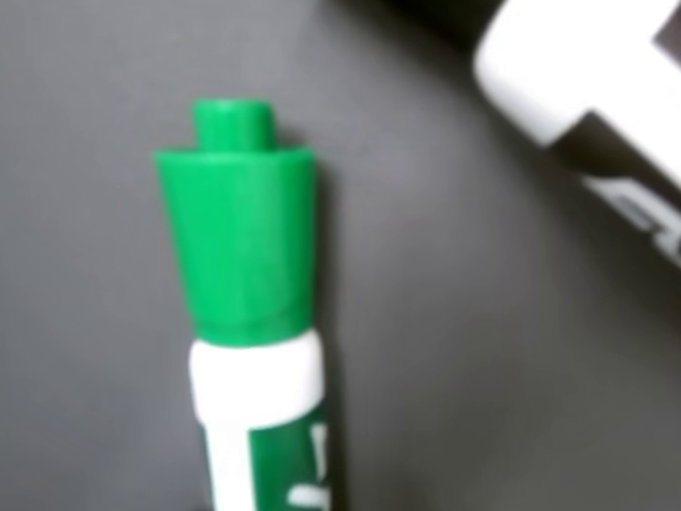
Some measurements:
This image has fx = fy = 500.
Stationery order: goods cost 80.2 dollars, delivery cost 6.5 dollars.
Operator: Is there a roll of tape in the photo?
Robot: No, there is no roll of tape in the photo.
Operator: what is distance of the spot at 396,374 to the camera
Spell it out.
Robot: Eight centimetres
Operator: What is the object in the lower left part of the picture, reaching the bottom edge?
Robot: a green and white marker
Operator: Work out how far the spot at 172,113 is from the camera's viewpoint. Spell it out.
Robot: Eight centimetres
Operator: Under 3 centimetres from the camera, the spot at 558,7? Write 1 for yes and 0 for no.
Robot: 0
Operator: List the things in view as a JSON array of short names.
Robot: ["green and white marker", "black and white marker", "grey surface"]
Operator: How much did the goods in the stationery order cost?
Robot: 80.2 dollars
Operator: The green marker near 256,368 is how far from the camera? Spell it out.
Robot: Seven centimetres
